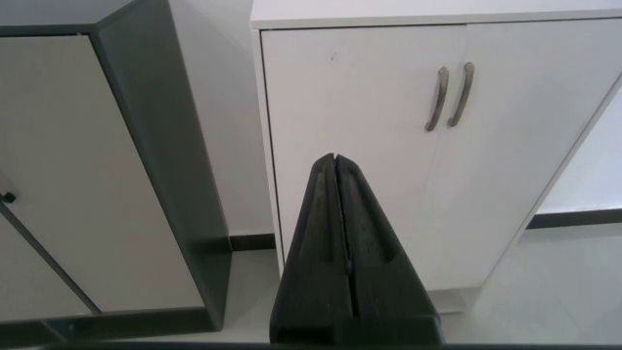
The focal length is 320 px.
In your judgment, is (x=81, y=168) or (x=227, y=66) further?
(x=227, y=66)

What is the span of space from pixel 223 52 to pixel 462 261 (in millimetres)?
613

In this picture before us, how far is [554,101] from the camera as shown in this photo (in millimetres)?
415

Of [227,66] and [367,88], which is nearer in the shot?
[367,88]

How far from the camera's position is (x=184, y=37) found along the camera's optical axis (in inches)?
22.86

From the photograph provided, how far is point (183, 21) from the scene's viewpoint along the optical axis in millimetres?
564

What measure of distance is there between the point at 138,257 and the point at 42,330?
39.2 centimetres

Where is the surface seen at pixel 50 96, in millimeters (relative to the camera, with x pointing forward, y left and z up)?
(382, 315, 95)

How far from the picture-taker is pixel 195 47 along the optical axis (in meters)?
0.59

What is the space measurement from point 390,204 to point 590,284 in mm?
740

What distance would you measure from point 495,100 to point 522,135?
3.19 inches

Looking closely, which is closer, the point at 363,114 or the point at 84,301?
the point at 363,114

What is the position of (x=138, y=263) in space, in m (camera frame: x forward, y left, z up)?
(0.587, 0.321, -0.165)

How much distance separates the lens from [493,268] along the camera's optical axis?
0.65 m

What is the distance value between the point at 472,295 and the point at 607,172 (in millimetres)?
528

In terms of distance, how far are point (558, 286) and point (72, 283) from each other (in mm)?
1145

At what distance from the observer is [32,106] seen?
38.8cm

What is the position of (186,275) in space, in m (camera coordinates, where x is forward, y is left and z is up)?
(0.623, 0.246, -0.198)

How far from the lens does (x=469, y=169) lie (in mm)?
479

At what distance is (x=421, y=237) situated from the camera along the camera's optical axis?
0.57 meters

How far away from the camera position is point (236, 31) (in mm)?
579
